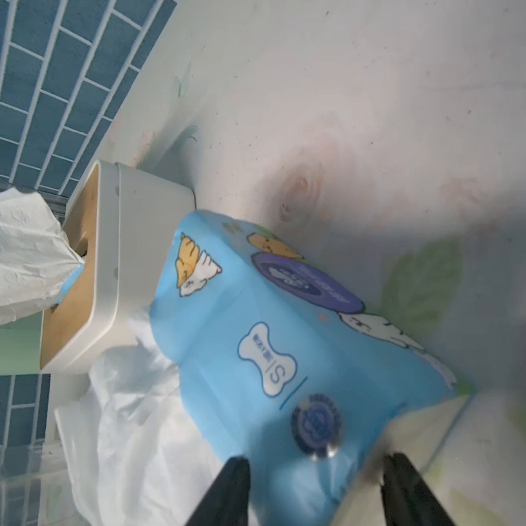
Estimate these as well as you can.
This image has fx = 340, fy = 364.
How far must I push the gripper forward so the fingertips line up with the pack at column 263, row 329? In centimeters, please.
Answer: approx. 1.8 cm
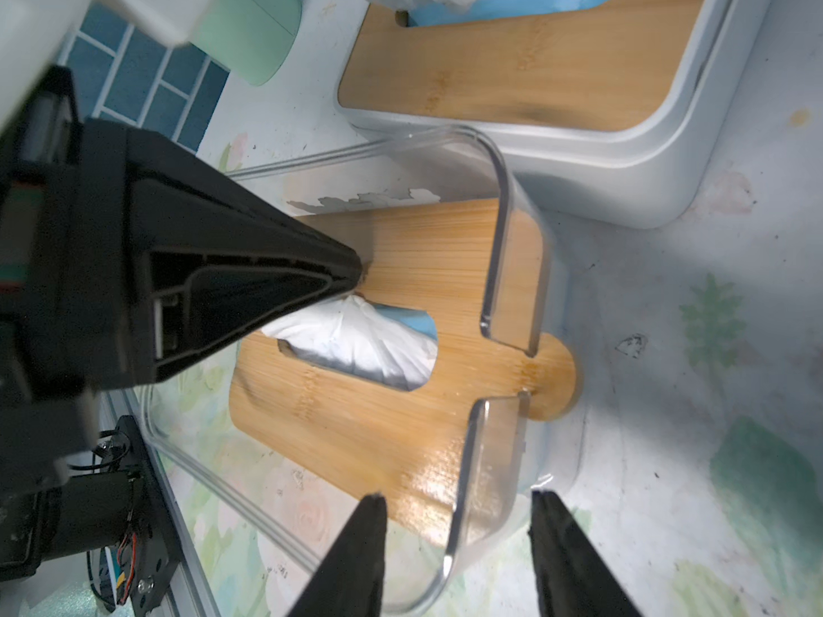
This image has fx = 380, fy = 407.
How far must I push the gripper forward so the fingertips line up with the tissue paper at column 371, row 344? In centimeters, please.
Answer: approx. 7.0 cm
